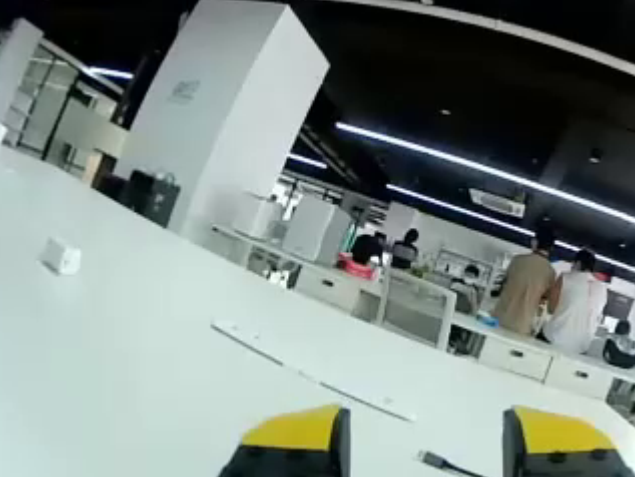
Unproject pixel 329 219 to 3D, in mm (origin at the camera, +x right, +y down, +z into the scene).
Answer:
(78, -123, 2760)

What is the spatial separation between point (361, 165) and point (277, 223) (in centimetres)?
192.8

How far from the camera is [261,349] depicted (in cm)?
56.3

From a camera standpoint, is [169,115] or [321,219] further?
[169,115]

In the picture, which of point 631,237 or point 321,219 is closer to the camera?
point 321,219

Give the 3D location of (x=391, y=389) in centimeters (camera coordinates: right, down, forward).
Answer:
(10.0, 22.0, 58.1)

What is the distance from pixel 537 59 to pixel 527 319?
2107 mm

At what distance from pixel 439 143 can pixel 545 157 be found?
1229 mm

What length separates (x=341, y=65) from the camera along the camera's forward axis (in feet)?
13.30

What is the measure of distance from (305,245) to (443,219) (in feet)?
7.49

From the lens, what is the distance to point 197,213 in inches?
124.47

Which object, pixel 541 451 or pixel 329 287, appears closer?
pixel 541 451

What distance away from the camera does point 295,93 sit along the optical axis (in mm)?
3732

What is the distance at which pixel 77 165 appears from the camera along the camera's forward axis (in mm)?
6441

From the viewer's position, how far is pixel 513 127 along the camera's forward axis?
3751mm

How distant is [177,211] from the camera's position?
312.3 cm

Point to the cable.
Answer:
(463, 467)

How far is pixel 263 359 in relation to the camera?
1.725ft
